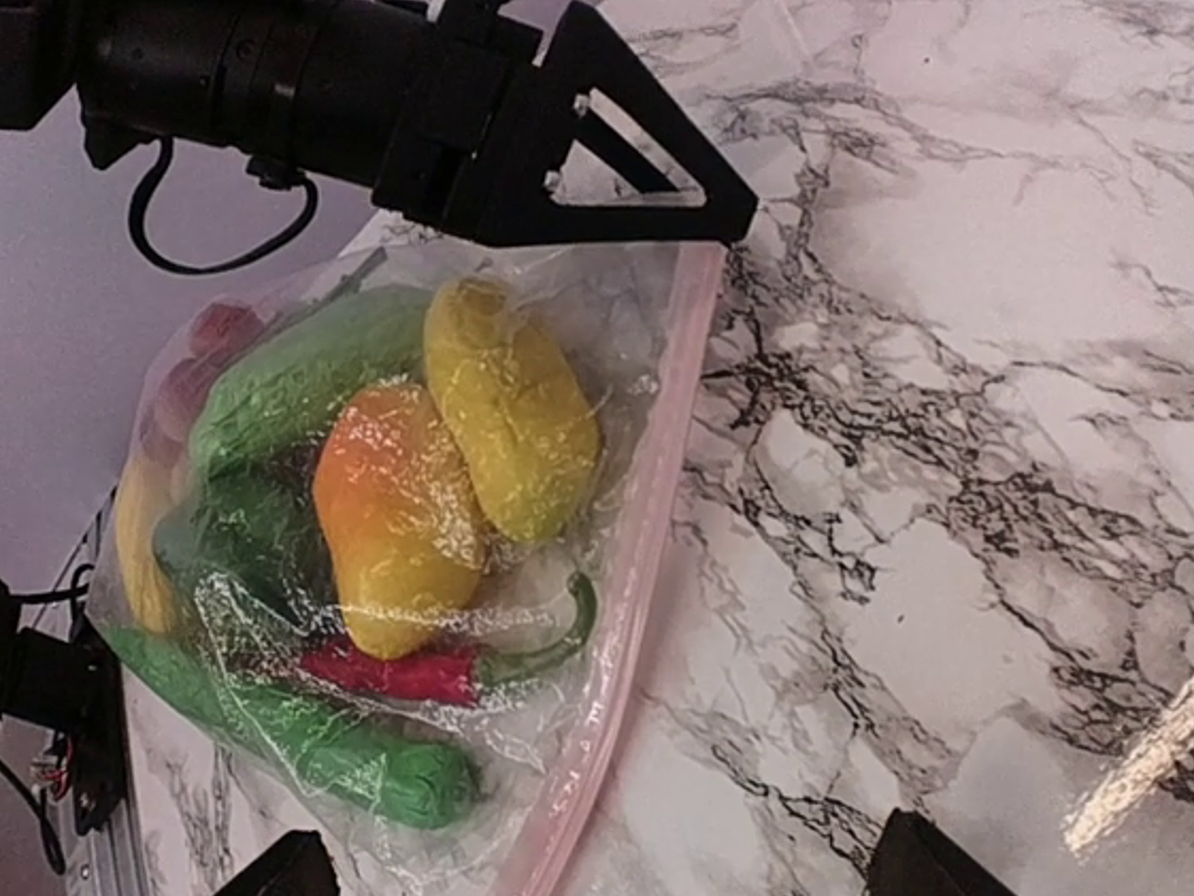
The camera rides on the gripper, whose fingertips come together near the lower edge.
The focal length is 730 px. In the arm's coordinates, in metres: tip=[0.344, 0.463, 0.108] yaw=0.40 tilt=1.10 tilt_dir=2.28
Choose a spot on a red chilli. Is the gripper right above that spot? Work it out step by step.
Red chilli: at (399, 673)
Where the gripper would land: (798, 873)
Error right in the picture ≈ -0.120 m
Error up in the picture ≈ 0.069 m
Picture right, in the arm's axes = (cos(yaw), sin(yaw)) = (cos(0.40), sin(0.40)) = (0.921, 0.389)
Picture up, in the arm's axes = (-sin(yaw), cos(yaw)) = (-0.389, 0.921)
Move = error right × picture right + error up × picture up = -0.120 × (0.921, 0.389) + 0.069 × (-0.389, 0.921) = (-0.137, 0.017) m
New position = tip + move = (0.344, 0.463) + (-0.137, 0.017) = (0.207, 0.480) m
Distance to move = √((-0.137)² + 0.017²) = 0.138 m
Lined up (within 0.02 m)? 0.138 ≥ 0.02, so no
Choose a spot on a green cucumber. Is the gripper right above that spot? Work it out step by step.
Green cucumber: at (320, 731)
Where the gripper would land: (798, 873)
Error right in the picture ≈ -0.149 m
Error up in the picture ≈ 0.049 m
Picture right, in the arm's axes = (cos(yaw), sin(yaw)) = (cos(0.40), sin(0.40)) = (0.921, 0.389)
Picture up, in the arm's axes = (-sin(yaw), cos(yaw)) = (-0.389, 0.921)
Move = error right × picture right + error up × picture up = -0.149 × (0.921, 0.389) + 0.049 × (-0.389, 0.921) = (-0.156, -0.013) m
New position = tip + move = (0.344, 0.463) + (-0.156, -0.013) = (0.188, 0.450) m
Distance to move = √((-0.156)² + (-0.013)²) = 0.157 m
Lined up (within 0.02 m)? 0.157 ≥ 0.02, so no
